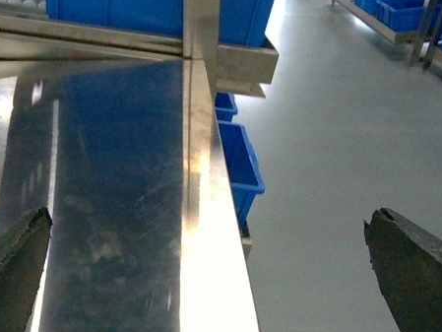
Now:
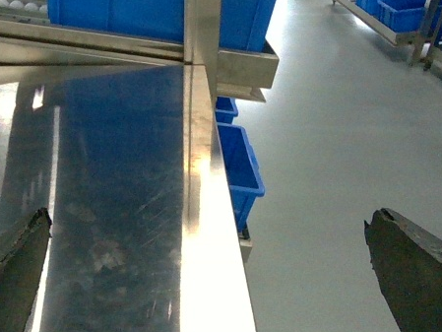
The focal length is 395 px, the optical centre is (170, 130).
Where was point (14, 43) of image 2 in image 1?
[12, 38]
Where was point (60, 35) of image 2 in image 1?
[59, 31]
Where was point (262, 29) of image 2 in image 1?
[261, 24]
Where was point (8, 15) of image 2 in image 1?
[6, 11]
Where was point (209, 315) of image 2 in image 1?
[209, 305]
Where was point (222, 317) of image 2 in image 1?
[223, 307]
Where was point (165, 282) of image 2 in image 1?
[165, 272]
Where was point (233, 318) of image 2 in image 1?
[234, 308]
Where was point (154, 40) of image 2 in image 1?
[153, 36]
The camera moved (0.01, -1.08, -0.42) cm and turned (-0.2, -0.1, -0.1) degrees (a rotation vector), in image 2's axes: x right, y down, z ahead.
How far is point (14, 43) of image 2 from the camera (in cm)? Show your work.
Same point in image 1: (12, 38)
Lens distortion: small
Without the rotation = (12, 38) rotated by (0.2, 0.1, 0.1) degrees = (13, 36)
Disparity in y = 36 - 43 = -7 px, too small to triangulate
Depth by eye ≈ 74.2 cm
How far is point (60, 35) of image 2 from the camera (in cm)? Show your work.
Same point in image 1: (59, 31)
Lens distortion: small
Without the rotation = (59, 31) rotated by (0.2, 0.1, 0.1) degrees = (60, 29)
Disparity in y = 29 - 35 = -6 px, too small to triangulate
Depth by eye ≈ 76.2 cm
